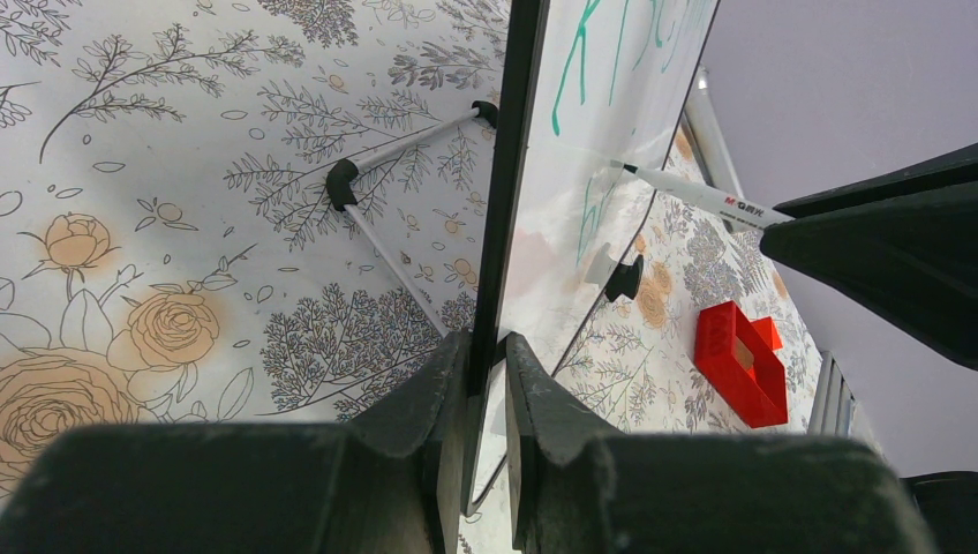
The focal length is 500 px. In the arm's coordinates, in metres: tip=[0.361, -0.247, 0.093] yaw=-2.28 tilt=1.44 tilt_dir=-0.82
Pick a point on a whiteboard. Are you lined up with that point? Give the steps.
Whiteboard: at (623, 46)
Spot straight below the gripper: (355, 403)
Offset right in the picture: about -0.002 m
Offset up in the picture: about 0.072 m
Picture right, in the arm's axes = (cos(yaw), sin(yaw)) = (cos(-2.28), sin(-2.28)) = (-0.651, -0.759)
Picture up, in the arm's axes = (-sin(yaw), cos(yaw)) = (0.759, -0.651)
Move = offset right * picture right + offset up * picture up = -0.002 * (-0.651, -0.759) + 0.072 * (0.759, -0.651) = (0.056, -0.045) m
Target = tip + move = (0.361, -0.247) + (0.056, -0.045) = (0.417, -0.292) m
Length of the move = sqrt(0.056^2 + (-0.045)^2) = 0.072 m
Lined up (within 0.02 m)? 0.072 >= 0.02, so no
